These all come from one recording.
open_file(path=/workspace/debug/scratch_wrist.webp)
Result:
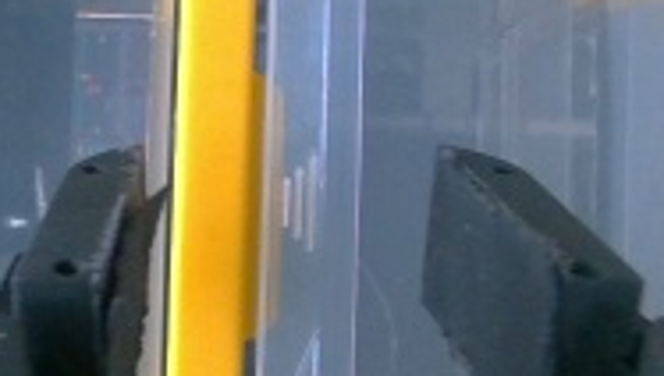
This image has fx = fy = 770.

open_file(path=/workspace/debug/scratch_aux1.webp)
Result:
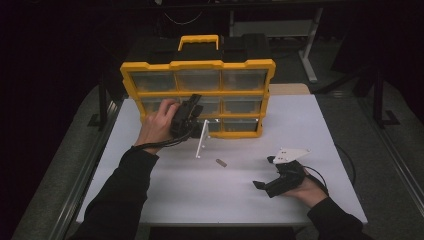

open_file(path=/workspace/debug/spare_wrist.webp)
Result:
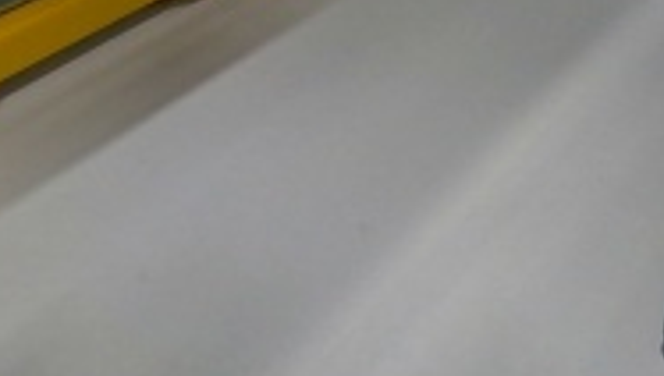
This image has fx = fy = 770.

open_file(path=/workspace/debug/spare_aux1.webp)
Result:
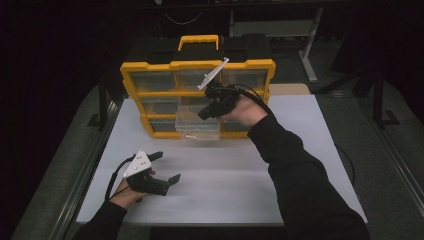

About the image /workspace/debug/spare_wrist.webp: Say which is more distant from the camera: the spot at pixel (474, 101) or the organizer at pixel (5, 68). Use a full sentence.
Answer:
Comparing the spot at pixel (474, 101) with the organizer at pixel (5, 68), the object at greater depth is the spot at pixel (474, 101).
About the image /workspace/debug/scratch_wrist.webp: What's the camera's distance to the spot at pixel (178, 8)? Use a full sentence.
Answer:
Along the camera's viewing axis, the spot at pixel (178, 8) is 0.122 meters out.
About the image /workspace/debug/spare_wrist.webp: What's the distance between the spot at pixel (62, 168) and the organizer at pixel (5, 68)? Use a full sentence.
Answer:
The spot at pixel (62, 168) and the organizer at pixel (5, 68) are 0.036 meters apart.
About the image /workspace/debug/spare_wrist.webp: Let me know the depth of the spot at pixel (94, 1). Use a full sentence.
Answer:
As far as I can tell, the spot at pixel (94, 1) is 0.243 meters from the camera.
